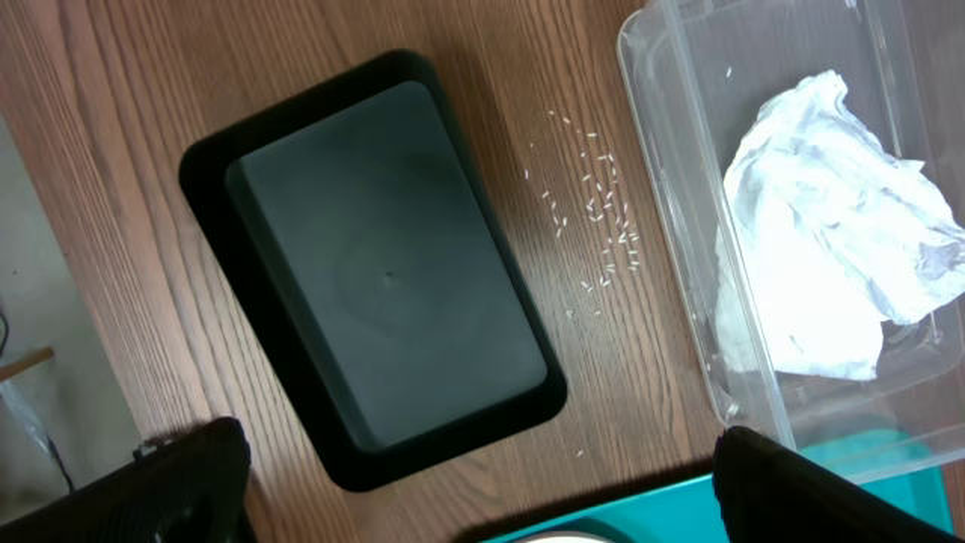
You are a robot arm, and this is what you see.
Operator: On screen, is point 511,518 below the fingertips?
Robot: Yes.
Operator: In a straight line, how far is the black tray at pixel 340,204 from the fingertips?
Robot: About 0.303 m.
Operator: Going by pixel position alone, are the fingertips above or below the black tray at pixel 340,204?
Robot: Below.
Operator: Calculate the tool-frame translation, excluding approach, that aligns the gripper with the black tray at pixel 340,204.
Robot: 0.108 m to the left, 0.042 m down.
